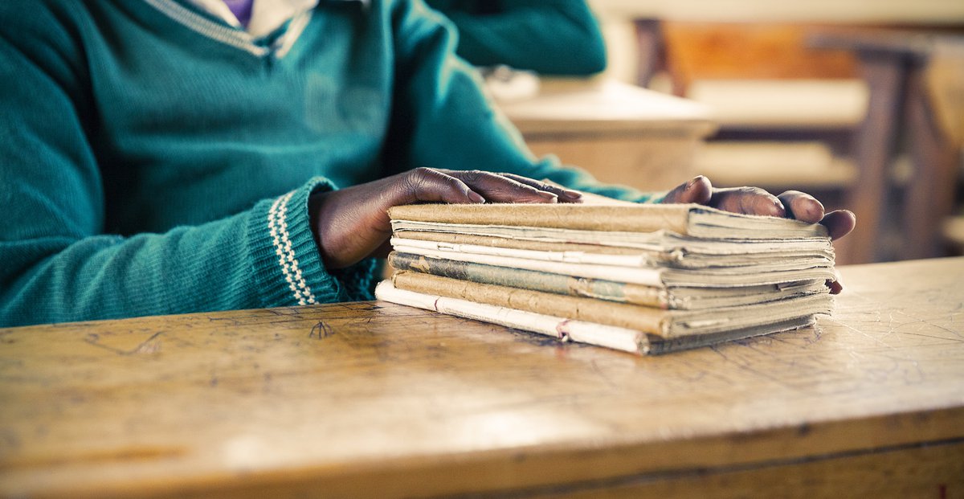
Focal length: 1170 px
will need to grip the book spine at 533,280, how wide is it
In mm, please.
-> 11 millimeters
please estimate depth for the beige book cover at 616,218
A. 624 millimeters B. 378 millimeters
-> A. 624 millimeters
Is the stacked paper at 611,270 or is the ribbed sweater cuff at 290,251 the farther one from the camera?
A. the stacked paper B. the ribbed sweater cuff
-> B. the ribbed sweater cuff
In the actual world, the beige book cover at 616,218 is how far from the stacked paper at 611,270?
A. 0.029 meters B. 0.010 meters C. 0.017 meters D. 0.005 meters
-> A. 0.029 meters
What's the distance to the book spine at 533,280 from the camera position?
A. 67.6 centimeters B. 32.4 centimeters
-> A. 67.6 centimeters
